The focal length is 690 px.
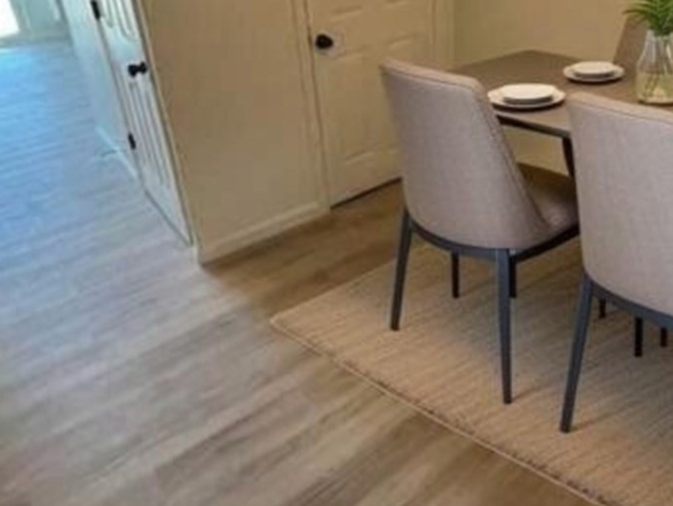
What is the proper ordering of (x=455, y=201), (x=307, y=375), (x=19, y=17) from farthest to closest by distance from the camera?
(x=19, y=17)
(x=307, y=375)
(x=455, y=201)

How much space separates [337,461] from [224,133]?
1500mm

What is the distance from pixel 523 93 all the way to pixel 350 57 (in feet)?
4.37

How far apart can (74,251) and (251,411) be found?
1.50 m

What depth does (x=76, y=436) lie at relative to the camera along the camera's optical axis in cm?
231

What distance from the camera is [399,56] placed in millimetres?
3432

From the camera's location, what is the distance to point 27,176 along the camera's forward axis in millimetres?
4229

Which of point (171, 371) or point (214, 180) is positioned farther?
point (214, 180)

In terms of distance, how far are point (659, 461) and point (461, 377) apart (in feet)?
2.09

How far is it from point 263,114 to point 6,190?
1.84 m

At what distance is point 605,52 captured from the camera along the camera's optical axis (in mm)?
2845

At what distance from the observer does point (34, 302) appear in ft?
9.90

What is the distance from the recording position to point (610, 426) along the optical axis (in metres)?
2.01

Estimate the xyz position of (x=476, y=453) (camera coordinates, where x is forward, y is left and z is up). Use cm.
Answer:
(202, -41, -55)

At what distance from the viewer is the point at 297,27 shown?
299 centimetres

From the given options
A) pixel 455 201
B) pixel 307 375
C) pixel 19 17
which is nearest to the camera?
pixel 455 201

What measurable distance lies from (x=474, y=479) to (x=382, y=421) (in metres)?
0.34

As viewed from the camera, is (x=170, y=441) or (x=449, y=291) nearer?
(x=170, y=441)

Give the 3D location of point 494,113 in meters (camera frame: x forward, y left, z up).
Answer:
(1.80, -0.43, 0.38)

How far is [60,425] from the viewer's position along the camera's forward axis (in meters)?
2.37

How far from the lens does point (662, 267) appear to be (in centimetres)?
159

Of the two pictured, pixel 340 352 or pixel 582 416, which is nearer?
pixel 582 416

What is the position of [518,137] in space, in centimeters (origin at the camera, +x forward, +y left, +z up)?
(350, -97, 61)
